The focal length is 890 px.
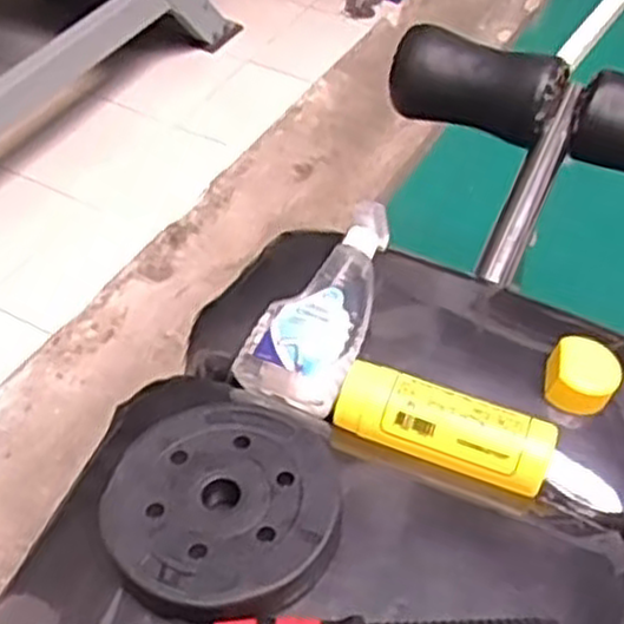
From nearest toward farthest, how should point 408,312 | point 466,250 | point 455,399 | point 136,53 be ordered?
point 455,399 → point 408,312 → point 466,250 → point 136,53

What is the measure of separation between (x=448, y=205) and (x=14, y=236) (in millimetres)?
1076

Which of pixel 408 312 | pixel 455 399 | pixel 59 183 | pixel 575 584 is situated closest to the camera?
pixel 575 584

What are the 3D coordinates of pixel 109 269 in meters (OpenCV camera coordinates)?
(-0.509, -0.106, 2.234)

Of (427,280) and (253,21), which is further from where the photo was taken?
(253,21)

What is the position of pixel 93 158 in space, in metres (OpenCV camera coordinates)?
(-0.546, -0.383, 2.244)

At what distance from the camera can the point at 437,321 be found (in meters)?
0.92

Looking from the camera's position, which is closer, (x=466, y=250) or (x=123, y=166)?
(x=466, y=250)

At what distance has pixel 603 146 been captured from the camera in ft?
3.80

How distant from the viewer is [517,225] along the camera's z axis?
3.533 feet

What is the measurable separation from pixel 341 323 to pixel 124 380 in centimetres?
81.3

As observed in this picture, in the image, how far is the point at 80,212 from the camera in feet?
7.31

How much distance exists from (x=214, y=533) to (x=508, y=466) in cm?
24.3

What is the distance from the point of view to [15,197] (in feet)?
7.14

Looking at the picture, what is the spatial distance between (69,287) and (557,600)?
5.843 feet

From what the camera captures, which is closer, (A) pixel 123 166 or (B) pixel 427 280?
(B) pixel 427 280

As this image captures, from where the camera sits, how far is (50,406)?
1.46 m

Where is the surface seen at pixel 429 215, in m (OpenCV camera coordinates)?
(0.234, -0.191, 1.762)

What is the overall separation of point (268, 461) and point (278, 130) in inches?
56.12

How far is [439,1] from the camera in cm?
232.1

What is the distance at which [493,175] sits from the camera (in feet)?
5.51

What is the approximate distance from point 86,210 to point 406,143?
848mm

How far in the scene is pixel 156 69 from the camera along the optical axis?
8.324ft
